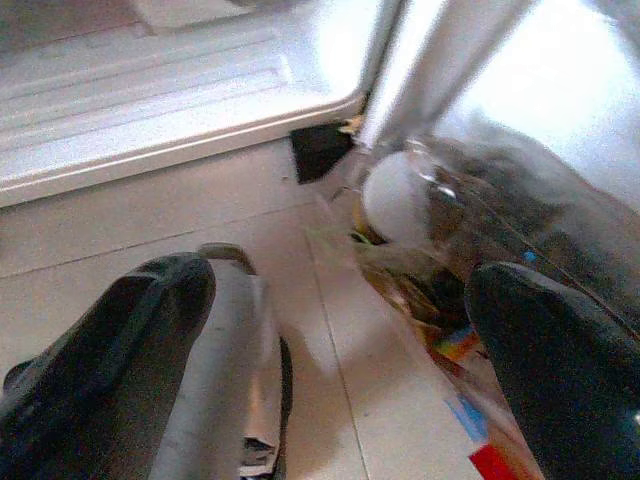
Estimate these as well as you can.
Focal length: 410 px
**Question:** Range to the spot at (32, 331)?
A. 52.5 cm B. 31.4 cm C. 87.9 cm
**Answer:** A

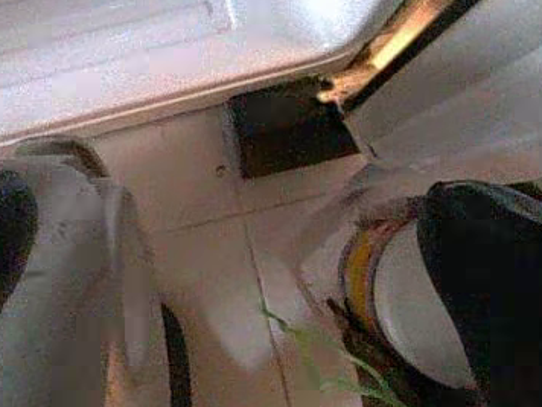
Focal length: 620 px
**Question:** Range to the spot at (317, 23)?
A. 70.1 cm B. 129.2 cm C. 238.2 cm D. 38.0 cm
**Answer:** D

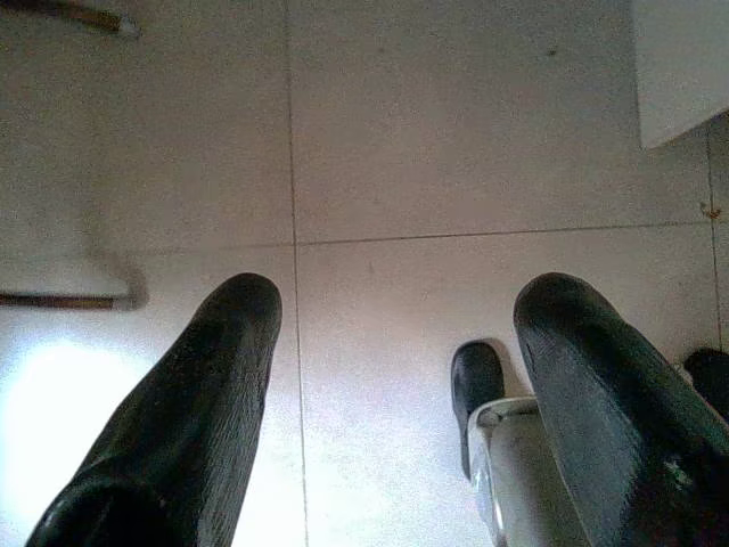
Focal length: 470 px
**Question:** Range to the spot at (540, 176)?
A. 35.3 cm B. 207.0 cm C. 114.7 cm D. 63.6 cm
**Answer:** D

